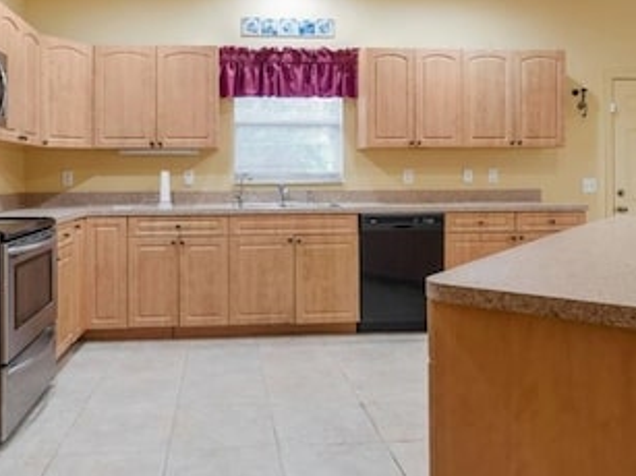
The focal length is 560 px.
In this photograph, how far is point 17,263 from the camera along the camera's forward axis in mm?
2544

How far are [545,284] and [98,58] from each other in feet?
12.7

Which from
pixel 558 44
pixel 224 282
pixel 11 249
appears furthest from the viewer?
pixel 558 44

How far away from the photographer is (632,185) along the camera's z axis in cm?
502

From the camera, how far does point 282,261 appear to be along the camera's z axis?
4126 mm

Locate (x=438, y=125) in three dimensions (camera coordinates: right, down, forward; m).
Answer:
(0.96, -0.93, 4.49)

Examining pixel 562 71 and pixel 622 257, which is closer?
pixel 622 257

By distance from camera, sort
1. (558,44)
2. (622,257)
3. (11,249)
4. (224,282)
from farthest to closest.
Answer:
(558,44) → (224,282) → (11,249) → (622,257)

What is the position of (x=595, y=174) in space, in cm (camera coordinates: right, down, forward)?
(241, -58, 498)

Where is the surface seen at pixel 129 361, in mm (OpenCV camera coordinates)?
(-1225, 775, 3677)

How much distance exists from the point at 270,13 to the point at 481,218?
7.78 ft

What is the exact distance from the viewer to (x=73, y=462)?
2.43 meters

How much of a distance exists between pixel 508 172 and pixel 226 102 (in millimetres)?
2508

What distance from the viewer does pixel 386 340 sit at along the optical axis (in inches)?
164

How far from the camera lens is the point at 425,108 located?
14.7 feet

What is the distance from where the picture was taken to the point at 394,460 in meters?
2.50

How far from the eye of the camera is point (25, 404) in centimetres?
272

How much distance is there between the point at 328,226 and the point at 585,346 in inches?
122

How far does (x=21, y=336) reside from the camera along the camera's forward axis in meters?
2.63

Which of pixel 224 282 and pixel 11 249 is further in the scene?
pixel 224 282

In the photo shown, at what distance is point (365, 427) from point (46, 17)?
3860 mm

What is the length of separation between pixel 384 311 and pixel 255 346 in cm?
98

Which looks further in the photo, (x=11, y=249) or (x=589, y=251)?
(x=11, y=249)
